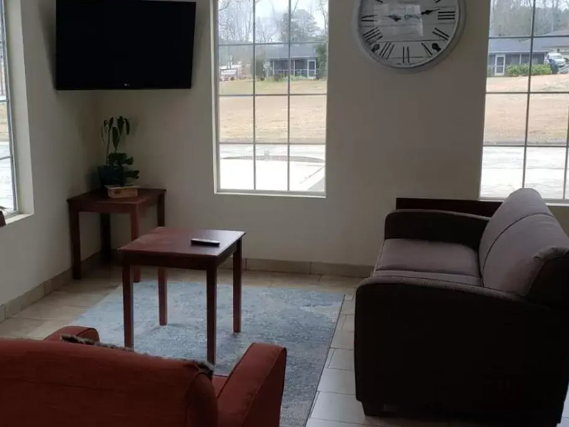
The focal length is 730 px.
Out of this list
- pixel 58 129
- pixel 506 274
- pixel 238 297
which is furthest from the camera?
pixel 58 129

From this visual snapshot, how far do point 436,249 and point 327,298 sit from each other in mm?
912

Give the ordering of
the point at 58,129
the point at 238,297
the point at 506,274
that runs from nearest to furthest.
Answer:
the point at 506,274 < the point at 238,297 < the point at 58,129

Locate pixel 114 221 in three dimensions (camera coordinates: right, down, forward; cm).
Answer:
(-130, 6, 549)

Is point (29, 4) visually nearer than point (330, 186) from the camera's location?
Yes

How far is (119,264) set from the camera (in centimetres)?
545

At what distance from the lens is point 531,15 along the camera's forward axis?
4.76 m

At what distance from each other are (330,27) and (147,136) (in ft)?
4.98

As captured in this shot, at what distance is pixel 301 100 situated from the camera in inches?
202

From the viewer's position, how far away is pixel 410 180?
5.00 meters

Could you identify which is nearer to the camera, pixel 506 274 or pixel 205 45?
pixel 506 274

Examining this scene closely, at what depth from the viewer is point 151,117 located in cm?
527

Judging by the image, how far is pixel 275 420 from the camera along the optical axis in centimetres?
220

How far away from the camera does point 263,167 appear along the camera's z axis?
5.30 metres

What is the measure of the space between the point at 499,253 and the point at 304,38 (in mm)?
2287

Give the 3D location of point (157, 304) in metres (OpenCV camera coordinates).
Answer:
(-0.79, 0.57, 4.51)

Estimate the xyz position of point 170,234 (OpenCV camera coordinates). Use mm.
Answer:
(-616, 116, 3907)

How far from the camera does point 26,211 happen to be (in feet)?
14.8

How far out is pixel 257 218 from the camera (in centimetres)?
531

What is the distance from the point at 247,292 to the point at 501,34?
90.3 inches

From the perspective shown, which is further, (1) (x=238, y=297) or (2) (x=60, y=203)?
(2) (x=60, y=203)

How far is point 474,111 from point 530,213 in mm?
1427

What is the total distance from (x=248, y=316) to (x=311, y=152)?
4.59ft
